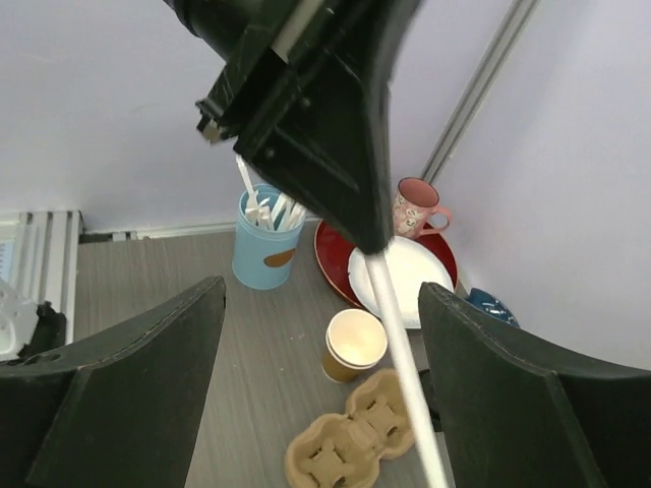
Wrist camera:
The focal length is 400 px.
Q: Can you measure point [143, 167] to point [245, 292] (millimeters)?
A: Close to 281 mm.
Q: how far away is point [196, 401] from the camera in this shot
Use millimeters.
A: Roughly 120 mm from the viewpoint.
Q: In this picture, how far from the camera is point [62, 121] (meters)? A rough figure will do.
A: Looks like 0.59 m.
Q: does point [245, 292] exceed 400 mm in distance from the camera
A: Yep.
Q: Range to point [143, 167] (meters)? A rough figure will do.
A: Looks like 0.69 m.
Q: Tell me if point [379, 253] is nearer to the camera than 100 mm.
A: Nope.
